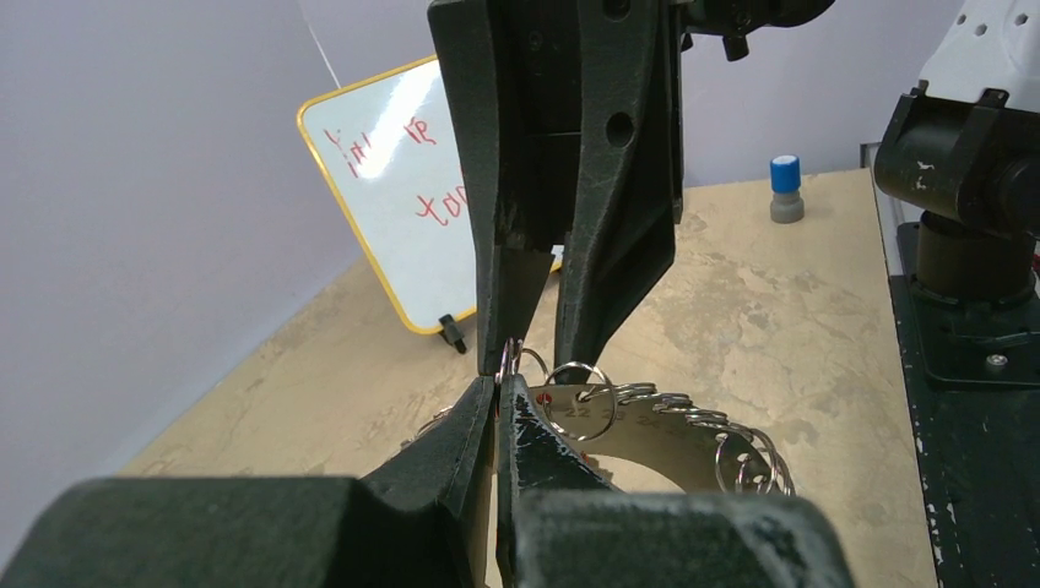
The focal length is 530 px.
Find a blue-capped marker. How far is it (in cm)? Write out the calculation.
Location: (785, 168)
Edge pixels: (787, 156), (787, 223)
Size in pixels = 223 - 156 = 67 px
Real size ~ 6.9 cm
Depth = focal length * real size / size in pixels = 530 * 6.9 / 67 = 54.6 cm
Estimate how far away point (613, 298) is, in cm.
17.5
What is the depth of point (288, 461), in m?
0.479
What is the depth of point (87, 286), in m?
0.565
